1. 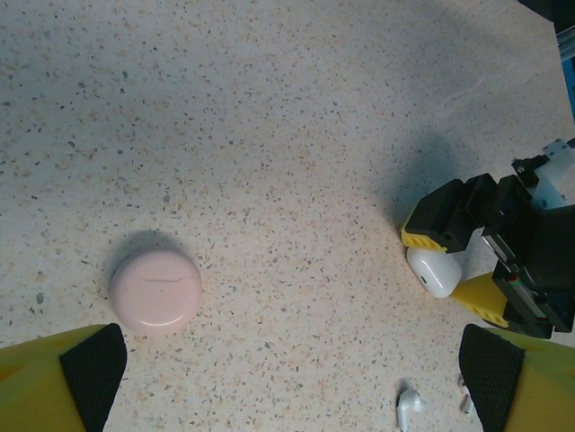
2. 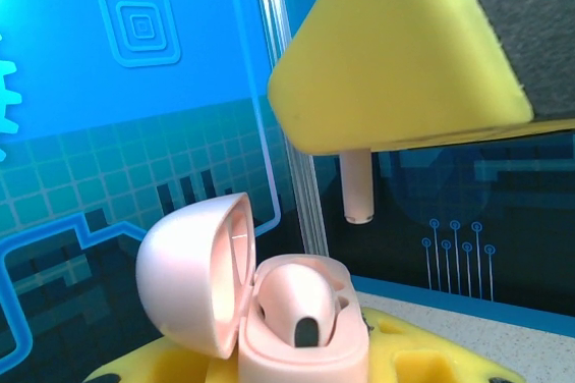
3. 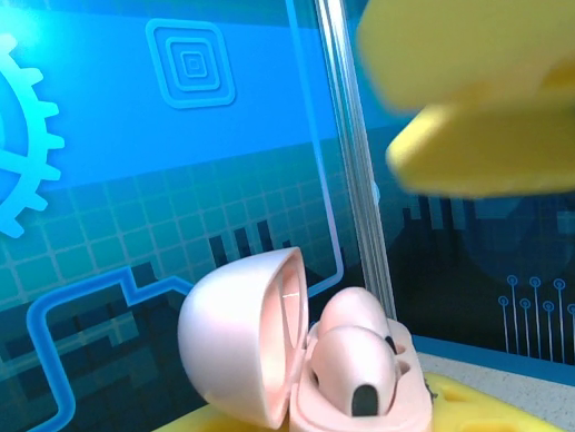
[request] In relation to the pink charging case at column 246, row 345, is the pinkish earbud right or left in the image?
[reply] right
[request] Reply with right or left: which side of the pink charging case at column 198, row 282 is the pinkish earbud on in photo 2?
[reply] right
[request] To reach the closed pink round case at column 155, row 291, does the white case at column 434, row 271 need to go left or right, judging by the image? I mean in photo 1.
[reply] left
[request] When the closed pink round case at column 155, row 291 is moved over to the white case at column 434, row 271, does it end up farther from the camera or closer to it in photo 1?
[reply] farther
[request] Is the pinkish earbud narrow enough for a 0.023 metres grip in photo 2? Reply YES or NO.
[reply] YES
